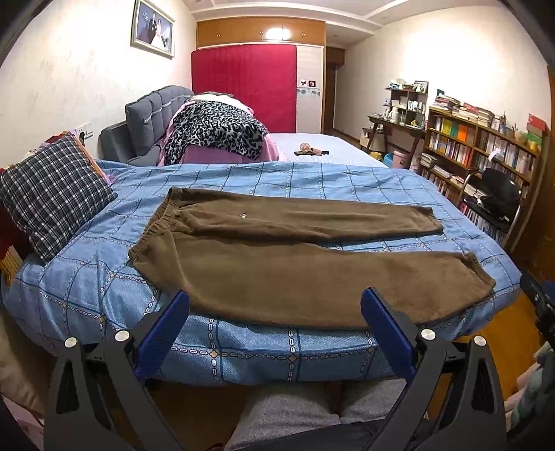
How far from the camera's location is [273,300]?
1.138ft

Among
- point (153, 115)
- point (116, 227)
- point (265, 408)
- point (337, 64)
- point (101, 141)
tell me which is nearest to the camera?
point (265, 408)

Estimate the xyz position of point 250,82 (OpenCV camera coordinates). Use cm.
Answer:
(-40.8, -241.4, 289.0)

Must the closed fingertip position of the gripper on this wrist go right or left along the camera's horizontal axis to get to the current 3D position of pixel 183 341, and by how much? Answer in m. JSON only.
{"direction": "left", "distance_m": 0.145}

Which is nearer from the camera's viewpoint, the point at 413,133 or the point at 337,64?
the point at 413,133

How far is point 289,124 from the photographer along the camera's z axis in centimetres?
331.7

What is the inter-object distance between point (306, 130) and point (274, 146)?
2.731 m

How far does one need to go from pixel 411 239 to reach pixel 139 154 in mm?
1640

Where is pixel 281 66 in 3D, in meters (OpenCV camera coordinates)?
(0.104, -2.674, 2.767)

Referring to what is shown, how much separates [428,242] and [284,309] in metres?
0.465

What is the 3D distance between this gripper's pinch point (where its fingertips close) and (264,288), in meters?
0.248

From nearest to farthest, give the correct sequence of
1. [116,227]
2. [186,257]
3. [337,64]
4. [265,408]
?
[265,408] → [186,257] → [116,227] → [337,64]

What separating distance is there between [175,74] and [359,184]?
111.07 inches

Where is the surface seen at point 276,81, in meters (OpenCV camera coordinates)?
(0.019, -2.433, 2.922)

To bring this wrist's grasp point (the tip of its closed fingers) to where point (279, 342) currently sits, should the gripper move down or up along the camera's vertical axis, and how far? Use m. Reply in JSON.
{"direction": "down", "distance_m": 0.135}

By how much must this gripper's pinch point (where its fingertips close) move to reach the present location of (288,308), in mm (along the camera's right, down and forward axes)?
(21, 94, 201)

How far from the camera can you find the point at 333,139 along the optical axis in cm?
247.6

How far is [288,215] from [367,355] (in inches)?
16.56

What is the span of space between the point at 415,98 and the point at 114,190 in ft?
11.791

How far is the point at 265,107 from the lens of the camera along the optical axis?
123.53 inches

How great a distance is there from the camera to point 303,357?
27.4 centimetres

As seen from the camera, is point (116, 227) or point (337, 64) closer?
point (116, 227)

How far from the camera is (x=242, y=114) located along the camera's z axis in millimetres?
1381

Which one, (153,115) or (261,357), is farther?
(153,115)

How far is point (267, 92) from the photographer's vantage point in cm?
301.5

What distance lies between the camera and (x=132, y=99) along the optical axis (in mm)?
1233

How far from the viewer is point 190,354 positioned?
0.272m
